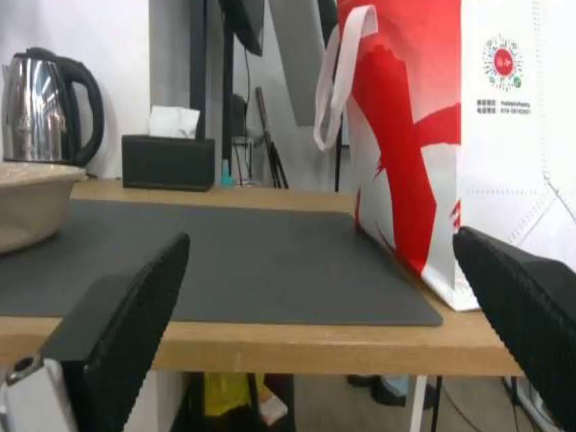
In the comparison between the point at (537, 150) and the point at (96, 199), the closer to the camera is the point at (537, 150).
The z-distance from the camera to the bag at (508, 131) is 32 cm.
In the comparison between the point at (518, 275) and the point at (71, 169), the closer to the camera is the point at (518, 275).
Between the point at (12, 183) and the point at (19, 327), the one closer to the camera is the point at (19, 327).
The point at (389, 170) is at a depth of 37 cm.
